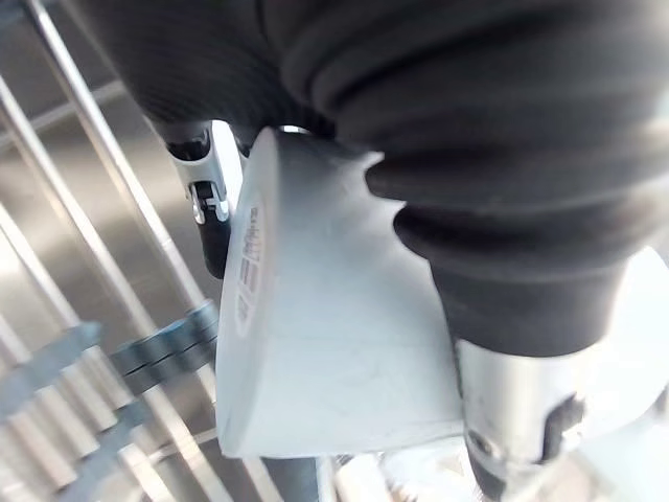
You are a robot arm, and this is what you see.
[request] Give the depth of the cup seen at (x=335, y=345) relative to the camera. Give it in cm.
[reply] 7.4 centimetres
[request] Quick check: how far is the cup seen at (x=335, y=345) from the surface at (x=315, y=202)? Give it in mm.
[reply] 35 millimetres
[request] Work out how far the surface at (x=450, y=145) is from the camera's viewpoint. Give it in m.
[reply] 0.052 metres
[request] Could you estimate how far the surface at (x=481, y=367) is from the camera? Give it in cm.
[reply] 7.4 centimetres
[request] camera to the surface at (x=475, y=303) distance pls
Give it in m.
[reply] 0.067 metres
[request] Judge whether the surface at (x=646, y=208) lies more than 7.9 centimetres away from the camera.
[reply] No
